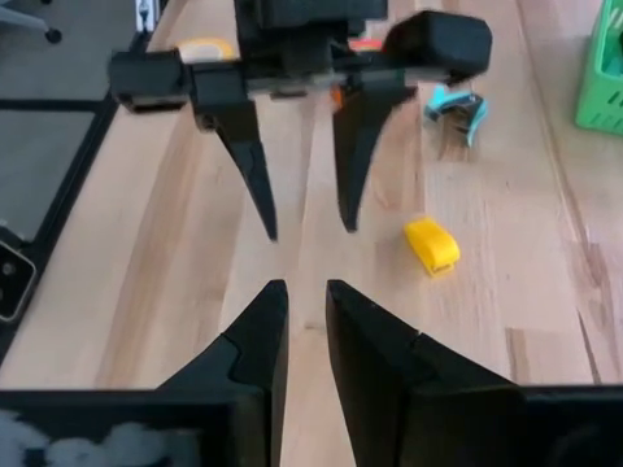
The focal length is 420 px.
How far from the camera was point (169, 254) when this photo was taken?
300 millimetres

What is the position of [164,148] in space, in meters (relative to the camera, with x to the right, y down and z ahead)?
(-0.128, -0.074, 0.354)

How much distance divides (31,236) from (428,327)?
0.981 ft

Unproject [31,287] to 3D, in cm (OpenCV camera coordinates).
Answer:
(-19.8, 3.8, 28.1)

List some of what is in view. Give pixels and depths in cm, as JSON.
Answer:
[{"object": "metal staple remover", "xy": [458, 110], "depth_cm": 34.3}]

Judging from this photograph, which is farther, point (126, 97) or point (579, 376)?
point (579, 376)

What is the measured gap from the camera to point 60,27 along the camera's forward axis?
1.926 metres

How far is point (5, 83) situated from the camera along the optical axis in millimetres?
1734

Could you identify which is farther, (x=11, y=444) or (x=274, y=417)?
(x=274, y=417)

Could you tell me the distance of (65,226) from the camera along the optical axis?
1.037 ft

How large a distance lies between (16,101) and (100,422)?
2.136 meters

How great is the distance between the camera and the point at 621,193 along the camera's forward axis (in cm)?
31.3

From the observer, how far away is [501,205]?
0.312 meters

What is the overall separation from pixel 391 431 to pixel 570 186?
312mm

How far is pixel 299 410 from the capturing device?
24.6 centimetres

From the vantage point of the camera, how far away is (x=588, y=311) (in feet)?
0.890

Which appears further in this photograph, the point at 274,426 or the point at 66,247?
the point at 66,247

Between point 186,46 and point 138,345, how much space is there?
0.280 m
